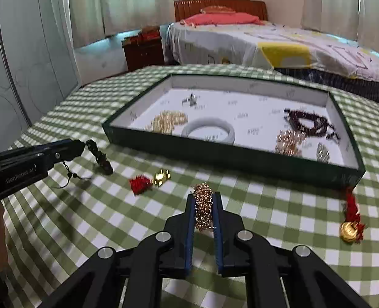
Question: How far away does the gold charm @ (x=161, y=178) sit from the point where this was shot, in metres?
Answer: 0.198 metres

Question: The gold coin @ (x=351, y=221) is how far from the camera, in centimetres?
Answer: 11.6 centimetres

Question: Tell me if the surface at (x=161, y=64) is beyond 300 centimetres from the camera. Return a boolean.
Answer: False

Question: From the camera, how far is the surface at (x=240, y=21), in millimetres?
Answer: 1697 millimetres

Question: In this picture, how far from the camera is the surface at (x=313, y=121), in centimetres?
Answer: 24.6 centimetres

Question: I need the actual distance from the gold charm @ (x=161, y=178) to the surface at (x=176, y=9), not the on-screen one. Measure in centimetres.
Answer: 254.4 centimetres

